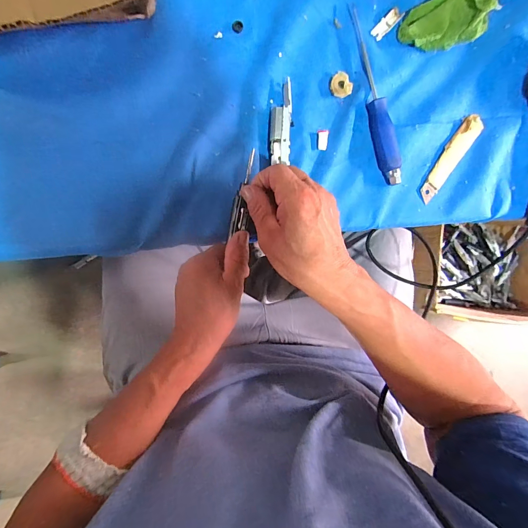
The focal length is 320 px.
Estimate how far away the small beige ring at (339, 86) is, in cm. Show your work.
Edges: (340, 70), (340, 98)
Real size across the line of sight ≈ 2.9 cm
Size in pixels = 98 - 70 = 28 px
Distance = focal length · real size / size in pixels = 320 · 2.9 / 28 = 33.1 cm
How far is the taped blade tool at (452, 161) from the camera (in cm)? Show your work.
Edges: (479, 116), (421, 197)
Real size across the line of sight ≈ 11.2 cm
Size in pixels = √((479 - 421)² + (197 - 116)²) = 100 px
Distance = focal length · real size / size in pixels = 320 · 11.2 / 100 = 35.8 cm
